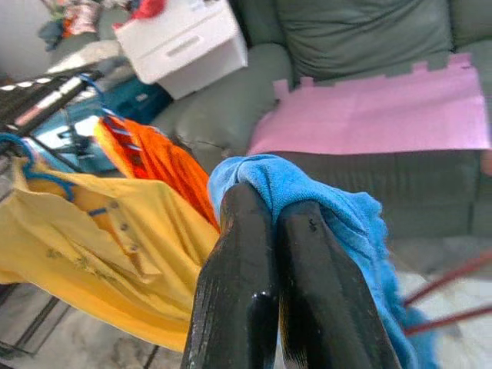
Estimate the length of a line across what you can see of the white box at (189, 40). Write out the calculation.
Real size ~ 35.2 cm
Edges: (134, 69), (235, 18)
Size in pixels = sqrt((235 - 134)**2 + (69 - 18)**2) = 113 px
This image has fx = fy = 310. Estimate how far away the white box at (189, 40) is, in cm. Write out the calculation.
Depth = focal length * real size / size in pixels = 310 * 35.2 / 113 = 96.6 cm
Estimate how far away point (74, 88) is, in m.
0.527
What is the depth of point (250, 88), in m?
0.978
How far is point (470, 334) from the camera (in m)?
0.720
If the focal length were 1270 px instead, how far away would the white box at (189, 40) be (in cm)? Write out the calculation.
Depth = focal length * real size / size in pixels = 1270 * 35.2 / 113 = 395.6 cm
